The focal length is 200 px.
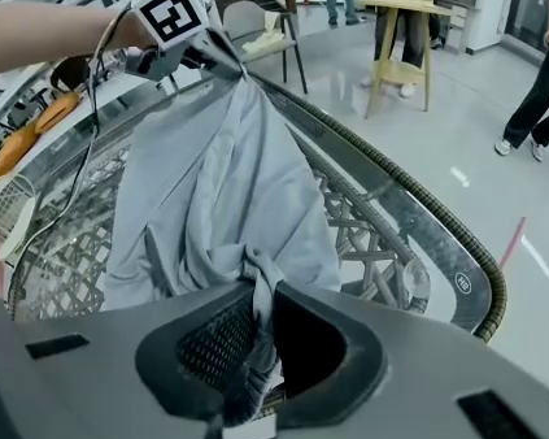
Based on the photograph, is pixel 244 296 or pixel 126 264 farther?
pixel 126 264

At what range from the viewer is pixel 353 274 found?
151 mm

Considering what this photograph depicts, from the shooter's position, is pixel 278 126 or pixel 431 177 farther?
pixel 431 177

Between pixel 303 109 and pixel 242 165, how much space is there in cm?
13.5

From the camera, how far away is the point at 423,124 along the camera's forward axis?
41.72 inches

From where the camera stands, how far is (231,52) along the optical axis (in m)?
0.240

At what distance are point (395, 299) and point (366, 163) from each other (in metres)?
0.135

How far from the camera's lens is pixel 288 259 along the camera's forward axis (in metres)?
0.149

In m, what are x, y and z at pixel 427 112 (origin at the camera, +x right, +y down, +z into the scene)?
(1.138, -0.728, 1.100)

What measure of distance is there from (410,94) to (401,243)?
5.698 feet

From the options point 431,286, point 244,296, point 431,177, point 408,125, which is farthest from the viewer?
point 408,125

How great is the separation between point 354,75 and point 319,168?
1908 mm

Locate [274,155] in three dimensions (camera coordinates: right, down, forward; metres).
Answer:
(0.000, -0.068, 0.200)

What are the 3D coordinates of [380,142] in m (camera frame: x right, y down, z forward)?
(0.657, -0.449, 1.061)

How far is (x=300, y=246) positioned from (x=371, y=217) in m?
0.074

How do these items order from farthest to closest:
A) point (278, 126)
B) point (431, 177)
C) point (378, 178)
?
point (431, 177), point (278, 126), point (378, 178)

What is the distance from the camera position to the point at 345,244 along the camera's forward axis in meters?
0.163

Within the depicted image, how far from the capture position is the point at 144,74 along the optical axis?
203mm

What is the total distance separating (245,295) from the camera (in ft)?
0.316

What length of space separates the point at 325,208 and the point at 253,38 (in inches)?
62.26

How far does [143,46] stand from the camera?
6.91 inches

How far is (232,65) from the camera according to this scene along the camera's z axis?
9.39 inches
